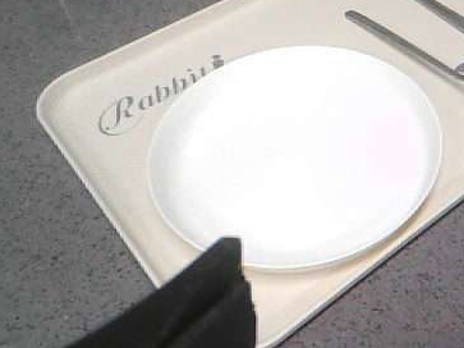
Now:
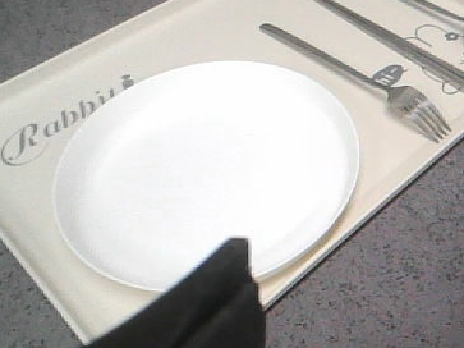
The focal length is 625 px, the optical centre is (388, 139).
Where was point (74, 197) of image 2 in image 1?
[166, 169]
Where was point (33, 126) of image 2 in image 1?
[129, 98]
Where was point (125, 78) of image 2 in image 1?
[216, 58]
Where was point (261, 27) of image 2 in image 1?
[346, 14]
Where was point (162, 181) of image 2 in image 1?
[248, 159]
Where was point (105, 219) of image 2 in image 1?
[194, 192]
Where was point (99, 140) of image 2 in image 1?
[190, 116]
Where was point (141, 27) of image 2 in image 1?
[231, 9]
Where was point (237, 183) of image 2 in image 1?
[319, 166]
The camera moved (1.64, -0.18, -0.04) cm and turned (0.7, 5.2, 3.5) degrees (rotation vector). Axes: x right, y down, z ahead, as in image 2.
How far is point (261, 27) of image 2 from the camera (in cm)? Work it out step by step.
Match in image 1: (346, 14)
Lens distortion: small
With the camera's turn undone = (346, 14) rotated by (-0.7, -5.2, -3.5) degrees = (281, 25)
Shift in x = 281 - 261 = 20 px
Pixels from centre = 281 - 388 = -107 px
Depth = (focal length × move right - pixels from centre × move ahead) / shift = (625 × 1.64 - (-107) × (-0.04)) / 20 = (1025 - 4.28) / 20 = 1020.72 / 20 = 51.0 cm
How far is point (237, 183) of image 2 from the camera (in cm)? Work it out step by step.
Match in image 1: (319, 166)
Lens distortion: small
With the camera's turn undone = (319, 166) rotated by (-0.7, -5.2, -3.5) degrees = (263, 180)
Shift in x = 263 - 237 = 26 px
Pixels from centre = 263 - 388 = -125 px
Depth = (focal length × move right - pixels from centre × move ahead) / shift = (625 × 1.64 - (-125) × (-0.04)) / 26 = (1025 - 5) / 26 = 1020 / 26 = 39.2 cm
